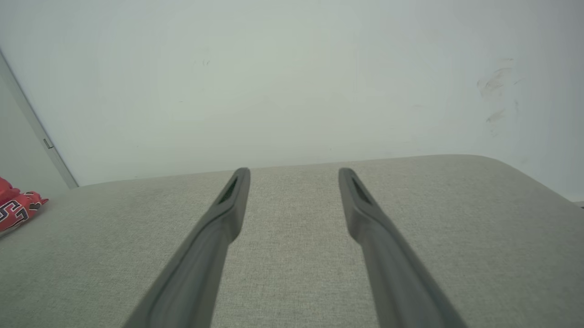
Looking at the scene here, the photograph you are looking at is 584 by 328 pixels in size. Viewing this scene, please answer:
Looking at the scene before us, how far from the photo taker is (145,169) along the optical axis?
0.762 metres

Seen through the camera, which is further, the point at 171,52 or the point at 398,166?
the point at 171,52

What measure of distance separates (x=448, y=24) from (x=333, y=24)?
0.868 ft

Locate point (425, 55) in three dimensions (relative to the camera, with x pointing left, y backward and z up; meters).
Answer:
(-0.326, -0.528, 0.258)

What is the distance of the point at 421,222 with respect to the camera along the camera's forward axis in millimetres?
287

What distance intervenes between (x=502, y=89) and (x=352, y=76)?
37.6 centimetres

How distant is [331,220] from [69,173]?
1023 millimetres

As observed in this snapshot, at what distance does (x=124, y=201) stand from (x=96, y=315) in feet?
0.891

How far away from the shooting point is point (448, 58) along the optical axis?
1.718ft

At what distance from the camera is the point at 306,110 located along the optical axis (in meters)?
0.614

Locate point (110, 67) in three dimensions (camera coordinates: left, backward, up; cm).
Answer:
(52.5, -62.8, 27.6)

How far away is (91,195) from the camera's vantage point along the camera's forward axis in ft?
1.688

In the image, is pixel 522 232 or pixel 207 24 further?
pixel 207 24

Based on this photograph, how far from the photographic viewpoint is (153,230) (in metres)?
0.342

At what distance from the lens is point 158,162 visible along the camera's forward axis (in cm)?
74.4

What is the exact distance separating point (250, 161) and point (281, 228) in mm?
417

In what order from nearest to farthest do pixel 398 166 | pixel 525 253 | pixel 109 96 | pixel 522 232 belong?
pixel 525 253 → pixel 522 232 → pixel 398 166 → pixel 109 96

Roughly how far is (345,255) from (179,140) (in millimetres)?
634

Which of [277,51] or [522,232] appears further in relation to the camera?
[277,51]

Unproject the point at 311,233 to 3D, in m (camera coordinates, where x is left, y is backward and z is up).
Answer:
(-0.028, -0.291, -0.093)

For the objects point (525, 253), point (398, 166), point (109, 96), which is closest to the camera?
point (525, 253)

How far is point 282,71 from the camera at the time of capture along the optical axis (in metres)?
0.581

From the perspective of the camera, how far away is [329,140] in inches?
25.22
